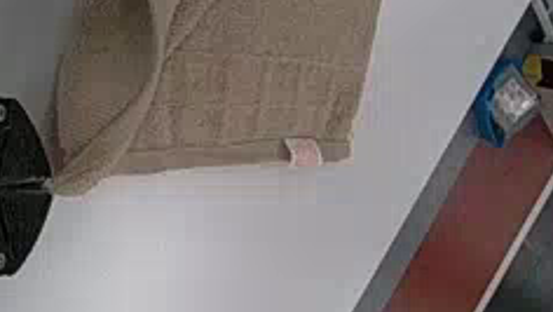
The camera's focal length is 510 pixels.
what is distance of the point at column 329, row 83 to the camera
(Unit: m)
0.370 meters
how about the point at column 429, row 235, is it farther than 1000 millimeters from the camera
yep
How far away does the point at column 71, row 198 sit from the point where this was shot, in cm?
27.5 centimeters
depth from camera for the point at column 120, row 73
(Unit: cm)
26.3 centimeters
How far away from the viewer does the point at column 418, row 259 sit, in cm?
221.0 centimeters
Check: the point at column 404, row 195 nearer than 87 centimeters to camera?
yep
